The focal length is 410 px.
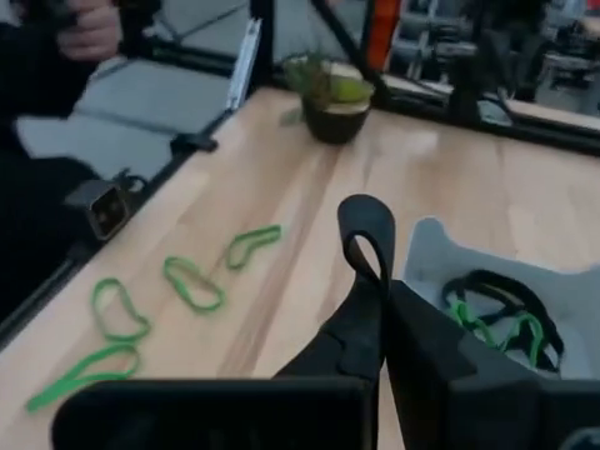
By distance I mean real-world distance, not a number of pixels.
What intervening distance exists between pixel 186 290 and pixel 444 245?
23.8cm

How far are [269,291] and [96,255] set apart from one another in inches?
6.59

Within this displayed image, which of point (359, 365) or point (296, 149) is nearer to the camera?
point (359, 365)

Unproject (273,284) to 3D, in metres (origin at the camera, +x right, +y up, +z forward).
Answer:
(-0.024, -0.056, 0.384)

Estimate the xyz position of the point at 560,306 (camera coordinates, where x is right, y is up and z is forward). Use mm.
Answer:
(247, -78, 358)

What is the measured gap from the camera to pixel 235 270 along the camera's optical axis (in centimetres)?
39.5

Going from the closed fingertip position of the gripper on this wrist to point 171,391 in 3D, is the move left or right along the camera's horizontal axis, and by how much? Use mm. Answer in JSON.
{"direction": "left", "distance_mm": 32}

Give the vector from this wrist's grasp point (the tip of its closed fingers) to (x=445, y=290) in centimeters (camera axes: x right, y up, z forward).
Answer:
(11.9, -4.4, 27.0)

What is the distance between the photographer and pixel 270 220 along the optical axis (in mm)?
454

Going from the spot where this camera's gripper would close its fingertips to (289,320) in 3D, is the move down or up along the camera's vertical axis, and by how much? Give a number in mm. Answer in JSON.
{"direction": "down", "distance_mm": 65}

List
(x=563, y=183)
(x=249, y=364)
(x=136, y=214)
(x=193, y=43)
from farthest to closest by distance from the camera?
(x=193, y=43)
(x=563, y=183)
(x=136, y=214)
(x=249, y=364)

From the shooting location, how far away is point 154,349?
0.329 metres

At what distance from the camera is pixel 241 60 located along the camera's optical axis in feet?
2.155

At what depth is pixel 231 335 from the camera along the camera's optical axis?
0.342 metres

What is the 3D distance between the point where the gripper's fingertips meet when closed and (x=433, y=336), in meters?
0.039

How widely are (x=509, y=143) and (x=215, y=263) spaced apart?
51.8cm

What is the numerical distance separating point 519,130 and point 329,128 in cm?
33.6

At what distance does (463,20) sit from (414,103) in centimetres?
19.0

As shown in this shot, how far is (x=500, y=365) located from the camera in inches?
2.26

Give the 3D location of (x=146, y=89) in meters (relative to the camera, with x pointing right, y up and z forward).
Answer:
(-0.933, 0.833, 2.579)

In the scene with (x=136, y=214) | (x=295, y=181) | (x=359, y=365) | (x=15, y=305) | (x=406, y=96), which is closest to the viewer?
(x=359, y=365)

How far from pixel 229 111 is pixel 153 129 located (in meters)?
1.759

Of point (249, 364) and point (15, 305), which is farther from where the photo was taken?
point (15, 305)

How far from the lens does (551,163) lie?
598 millimetres

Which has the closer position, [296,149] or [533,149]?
[296,149]

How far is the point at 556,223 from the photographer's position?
1.593 feet

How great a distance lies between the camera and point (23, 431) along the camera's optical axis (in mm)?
280
